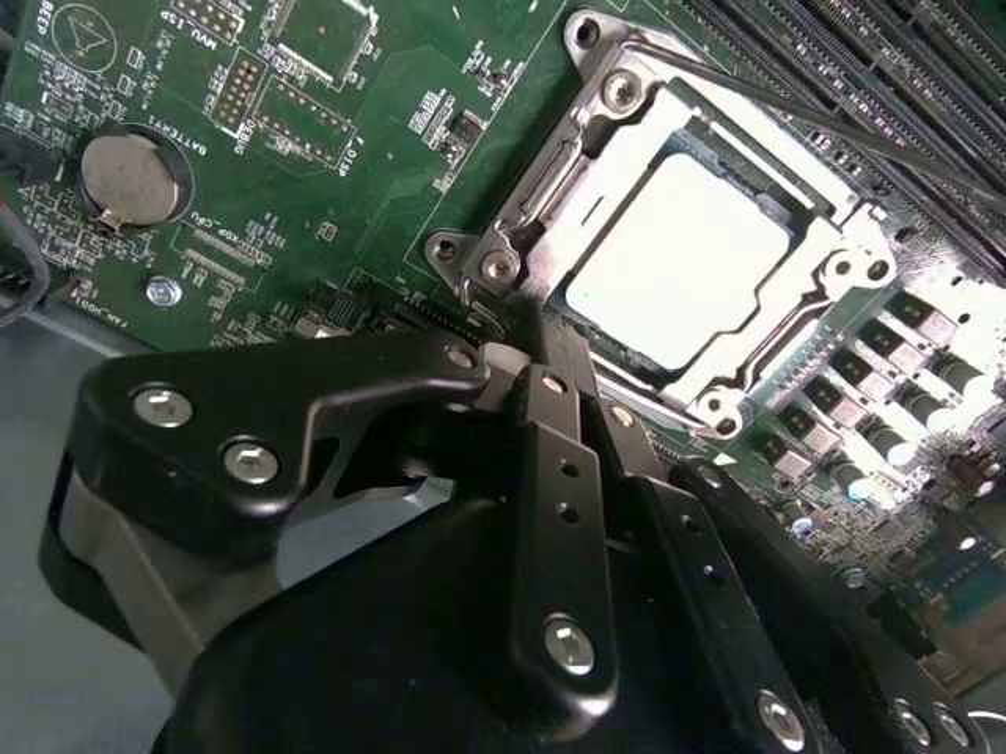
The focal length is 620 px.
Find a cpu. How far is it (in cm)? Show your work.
Pixel: (675, 259)
Edge pixels: (626, 343), (740, 191)
Apparent size = √((740 − 626)² + (343 − 191)²) = 190 px
Real size ≈ 4.4 cm
Depth = focal length × real size ÷ apparent size = 620 × 4.4 ÷ 190 = 14.4 cm
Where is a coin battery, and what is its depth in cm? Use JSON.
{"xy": [131, 175], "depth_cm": 13.5}
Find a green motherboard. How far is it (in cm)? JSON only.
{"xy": [363, 187], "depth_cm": 14.4}
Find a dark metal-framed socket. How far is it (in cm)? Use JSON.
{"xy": [519, 214], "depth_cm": 14.2}
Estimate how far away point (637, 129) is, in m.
0.13
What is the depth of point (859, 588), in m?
0.22
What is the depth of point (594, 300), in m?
0.15
